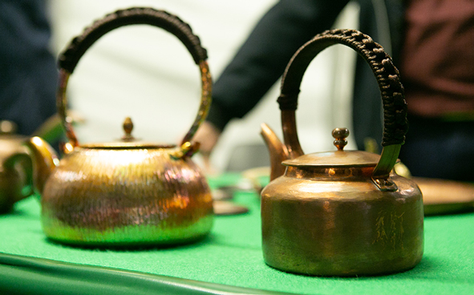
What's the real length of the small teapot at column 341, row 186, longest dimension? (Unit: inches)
7.4 inches
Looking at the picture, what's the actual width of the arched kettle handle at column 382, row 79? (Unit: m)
0.104 metres
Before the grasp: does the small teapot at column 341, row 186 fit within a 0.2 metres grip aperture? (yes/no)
yes
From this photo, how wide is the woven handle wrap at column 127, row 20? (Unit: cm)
14.4 centimetres
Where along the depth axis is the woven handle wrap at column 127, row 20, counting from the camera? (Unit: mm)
651 millimetres
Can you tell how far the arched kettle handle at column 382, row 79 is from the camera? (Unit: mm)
496 millimetres
